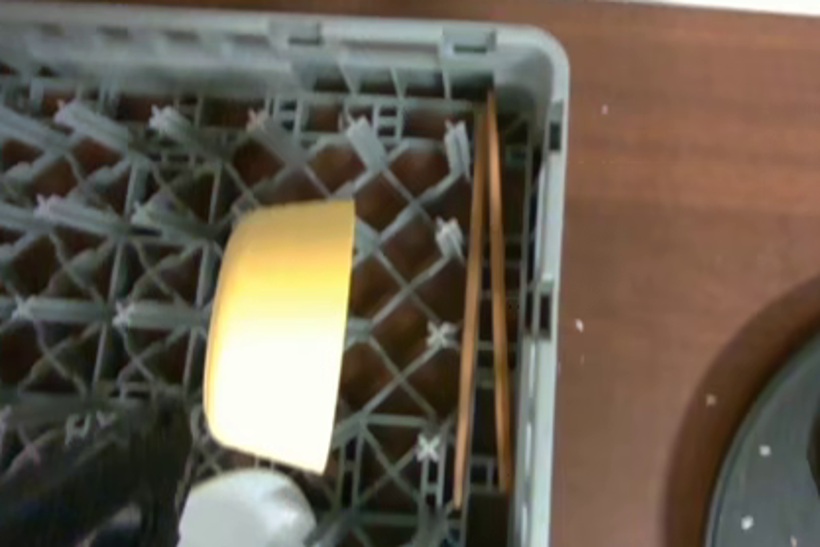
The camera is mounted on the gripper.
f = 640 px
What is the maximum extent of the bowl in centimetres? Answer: 10.3 cm, roughly.
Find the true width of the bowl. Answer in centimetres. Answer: I'd estimate 5.2 cm.
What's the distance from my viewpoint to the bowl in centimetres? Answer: It's roughly 24.0 cm from the lens.
